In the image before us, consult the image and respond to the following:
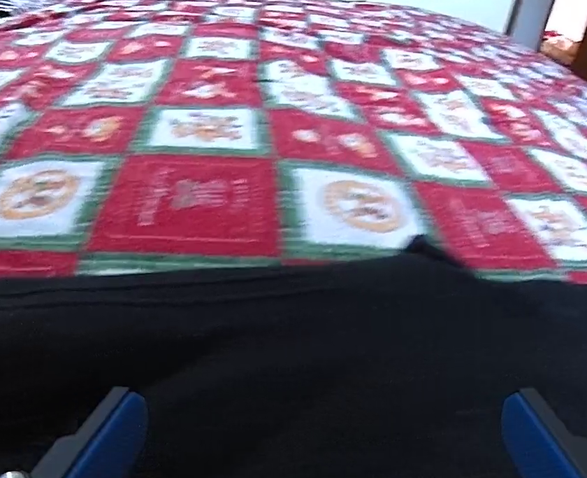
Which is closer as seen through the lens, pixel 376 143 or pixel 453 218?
pixel 453 218

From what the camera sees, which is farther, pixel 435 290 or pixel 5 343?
pixel 435 290

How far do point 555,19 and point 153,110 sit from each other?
4.958 meters

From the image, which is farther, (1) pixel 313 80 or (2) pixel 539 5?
(2) pixel 539 5

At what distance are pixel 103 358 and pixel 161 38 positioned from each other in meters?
0.506

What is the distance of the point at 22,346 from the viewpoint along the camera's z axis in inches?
4.86

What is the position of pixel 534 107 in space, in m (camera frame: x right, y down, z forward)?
(0.352, -0.202, 0.540)

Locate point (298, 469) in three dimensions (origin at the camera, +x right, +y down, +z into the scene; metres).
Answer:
(0.001, 0.074, 0.124)

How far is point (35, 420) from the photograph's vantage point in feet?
0.382

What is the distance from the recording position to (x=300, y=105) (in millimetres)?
375

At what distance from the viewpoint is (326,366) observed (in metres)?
0.150

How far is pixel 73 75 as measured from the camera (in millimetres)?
392

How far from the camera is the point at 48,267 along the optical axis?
0.576 feet

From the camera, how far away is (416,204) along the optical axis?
27.0cm

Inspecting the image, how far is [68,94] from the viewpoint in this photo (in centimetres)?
34.6

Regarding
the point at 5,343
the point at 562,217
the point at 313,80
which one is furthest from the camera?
the point at 313,80

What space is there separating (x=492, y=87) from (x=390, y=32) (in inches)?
14.09

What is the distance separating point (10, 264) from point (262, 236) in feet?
0.418

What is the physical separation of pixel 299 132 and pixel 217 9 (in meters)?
0.627

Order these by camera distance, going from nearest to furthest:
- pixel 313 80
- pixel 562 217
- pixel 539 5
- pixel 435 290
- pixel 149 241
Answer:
pixel 435 290 < pixel 149 241 < pixel 562 217 < pixel 313 80 < pixel 539 5

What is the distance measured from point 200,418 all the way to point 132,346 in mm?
34

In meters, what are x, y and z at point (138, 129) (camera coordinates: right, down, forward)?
(-0.113, -0.080, 0.291)

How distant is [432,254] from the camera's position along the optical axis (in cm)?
18.7
